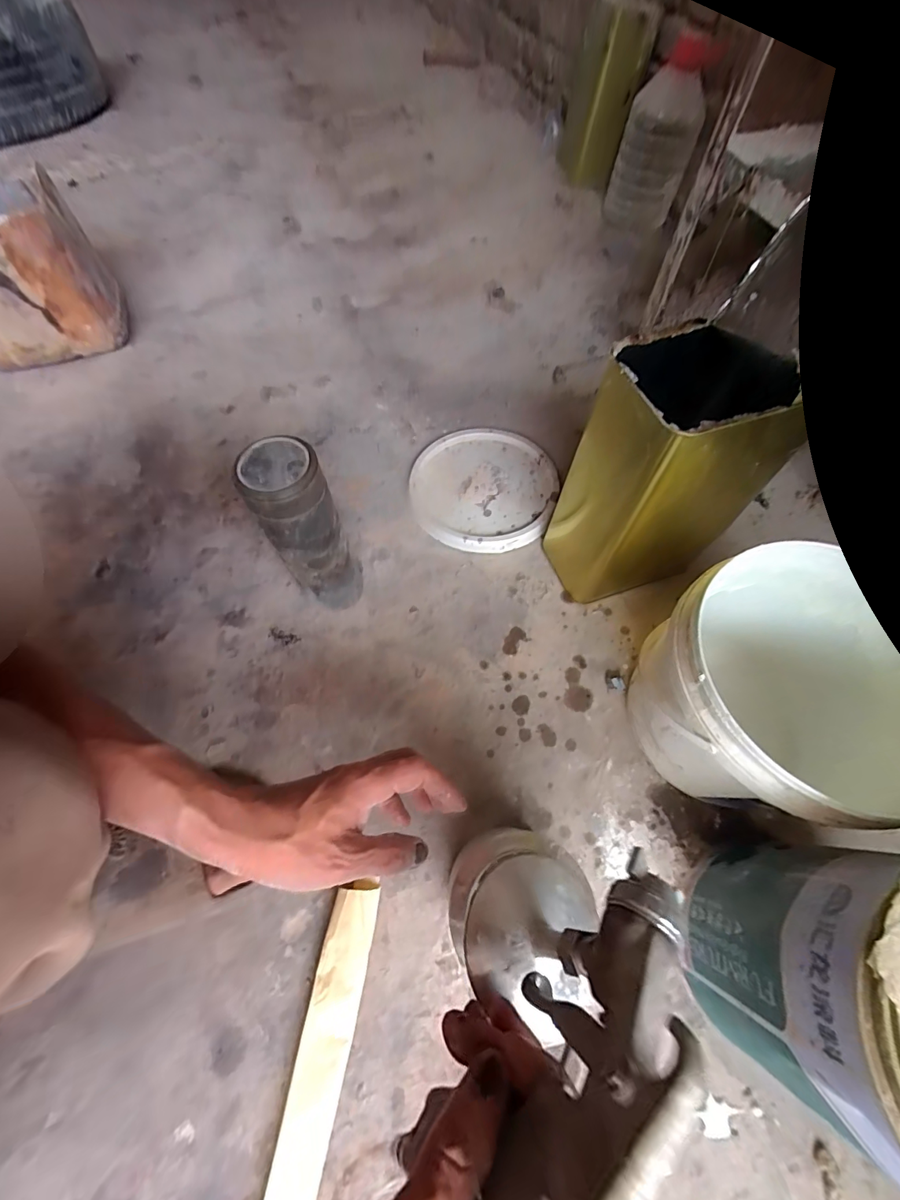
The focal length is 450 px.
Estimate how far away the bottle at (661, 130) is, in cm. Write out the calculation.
Endpoints: (695, 29), (628, 232)
Physical size ≈ 40.1 cm
Apparent size = √((695 − 628)² + (232 − 29)²) = 214 px
Distance from the camera = focal length × physical size ÷ apparent size = 450 × 40.1 ÷ 214 = 84.3 cm
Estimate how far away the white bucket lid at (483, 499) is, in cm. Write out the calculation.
Endpoints: (408, 490), (560, 490)
Physical size ≈ 20.3 cm
Apparent size = 560 − 408 = 152 px
Distance from the camera = focal length × physical size ÷ apparent size = 450 × 20.3 ÷ 152 = 60.1 cm
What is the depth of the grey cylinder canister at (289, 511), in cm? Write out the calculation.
Endpoints: (262, 438), (331, 607)
Physical size ≈ 18.3 cm
Apparent size = √((331 − 262)² + (607 − 438)²) = 183 px
Distance from the camera = focal length × physical size ÷ apparent size = 450 × 18.3 ÷ 183 = 45.0 cm
